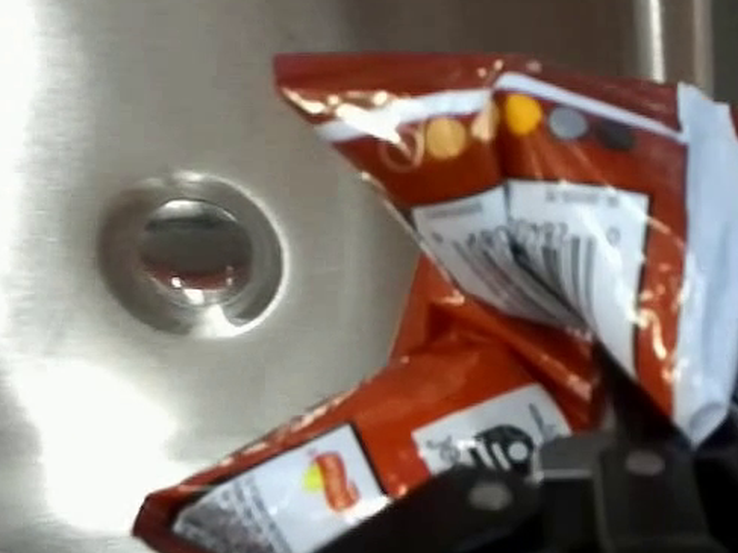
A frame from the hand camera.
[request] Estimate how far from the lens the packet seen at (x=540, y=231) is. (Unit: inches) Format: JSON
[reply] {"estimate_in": 5.7}
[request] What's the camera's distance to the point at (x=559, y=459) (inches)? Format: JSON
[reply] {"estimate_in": 5.1}
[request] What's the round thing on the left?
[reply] It's a metal sink drain.
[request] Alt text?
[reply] A crumpled red-orange snack packet held by a black gripper over a metal sink.
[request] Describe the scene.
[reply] A shiny, crumpled red-orange packet with a barcode is on the right, above a brushed metal basin. A round drain is visible on the left, and dark gripper parts reach in from the bottom right. Bright light reflects off the metal.
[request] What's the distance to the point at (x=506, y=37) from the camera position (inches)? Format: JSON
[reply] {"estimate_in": 14.0}
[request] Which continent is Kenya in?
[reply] Kenya is in Africa.
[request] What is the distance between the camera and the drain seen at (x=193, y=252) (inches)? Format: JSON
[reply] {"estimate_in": 16.4}
